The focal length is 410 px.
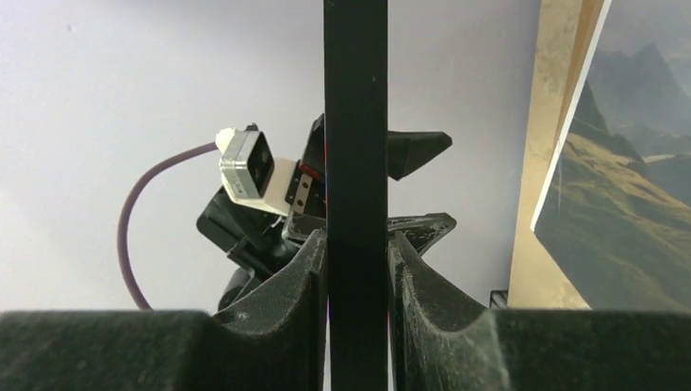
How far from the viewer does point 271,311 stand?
0.251 feet

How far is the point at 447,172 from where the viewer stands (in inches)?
27.09

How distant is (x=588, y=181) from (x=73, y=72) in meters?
0.739

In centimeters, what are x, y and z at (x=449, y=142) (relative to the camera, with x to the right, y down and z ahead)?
(9.3, -4.7, 36.2)

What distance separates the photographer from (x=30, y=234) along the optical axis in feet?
2.250

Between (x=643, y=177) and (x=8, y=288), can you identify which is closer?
(x=643, y=177)

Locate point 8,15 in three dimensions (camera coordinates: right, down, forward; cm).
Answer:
(-48.1, -25.8, 60.2)

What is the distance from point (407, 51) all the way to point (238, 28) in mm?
258

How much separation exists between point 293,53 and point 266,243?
0.339 m

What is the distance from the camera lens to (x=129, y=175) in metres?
0.665

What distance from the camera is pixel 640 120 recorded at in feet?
1.326

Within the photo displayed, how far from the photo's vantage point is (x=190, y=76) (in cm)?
62.7

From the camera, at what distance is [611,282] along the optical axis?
456mm

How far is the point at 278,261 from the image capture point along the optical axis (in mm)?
411

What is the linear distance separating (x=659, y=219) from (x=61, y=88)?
2.613 ft

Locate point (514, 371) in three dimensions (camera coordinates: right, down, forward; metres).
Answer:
(0.013, 0.014, 0.031)

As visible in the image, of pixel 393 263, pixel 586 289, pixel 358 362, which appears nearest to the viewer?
pixel 393 263

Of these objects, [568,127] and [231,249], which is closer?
[231,249]

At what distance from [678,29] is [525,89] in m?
0.300

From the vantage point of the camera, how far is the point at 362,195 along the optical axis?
122 millimetres

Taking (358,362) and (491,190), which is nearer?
(358,362)

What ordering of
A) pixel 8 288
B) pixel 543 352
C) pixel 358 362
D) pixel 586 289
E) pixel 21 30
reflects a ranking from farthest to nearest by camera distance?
pixel 8 288, pixel 21 30, pixel 586 289, pixel 358 362, pixel 543 352

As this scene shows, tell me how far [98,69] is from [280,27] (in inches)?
10.99
